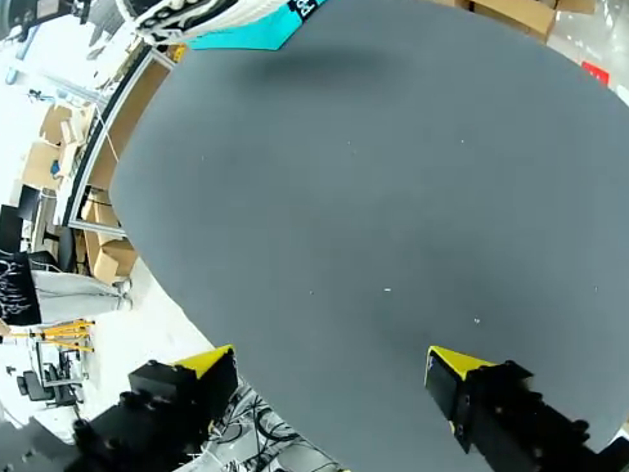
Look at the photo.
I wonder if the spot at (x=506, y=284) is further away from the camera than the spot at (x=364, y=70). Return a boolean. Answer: False
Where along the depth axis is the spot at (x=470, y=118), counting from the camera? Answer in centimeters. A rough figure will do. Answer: 27
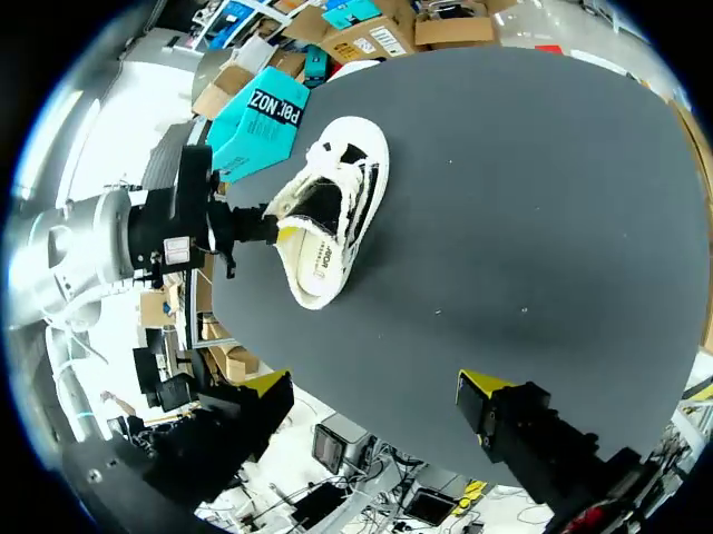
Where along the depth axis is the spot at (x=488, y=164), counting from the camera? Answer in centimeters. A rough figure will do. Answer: 24
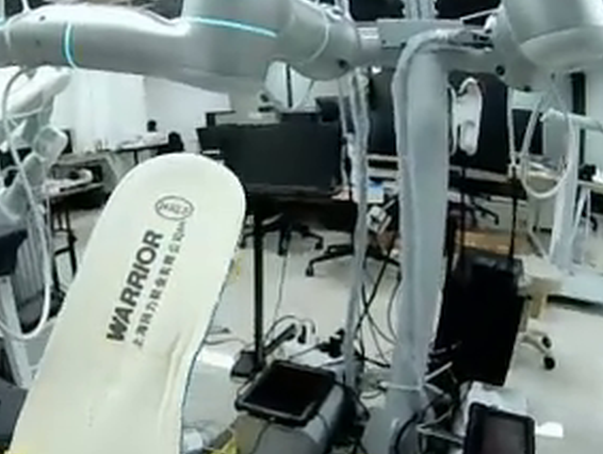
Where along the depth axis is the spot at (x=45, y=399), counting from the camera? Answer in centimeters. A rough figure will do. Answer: 16
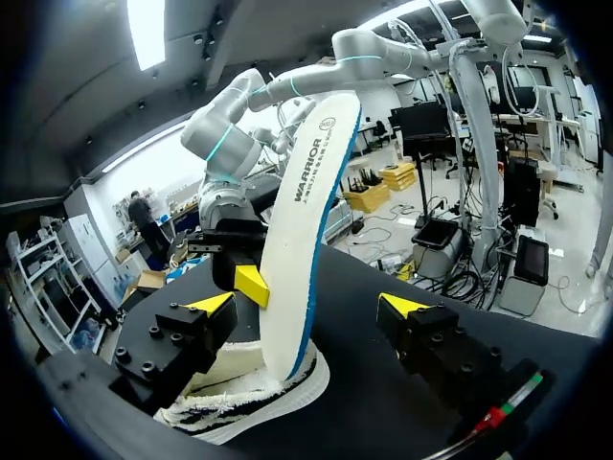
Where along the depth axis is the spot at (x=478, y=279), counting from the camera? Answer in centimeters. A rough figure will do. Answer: 73
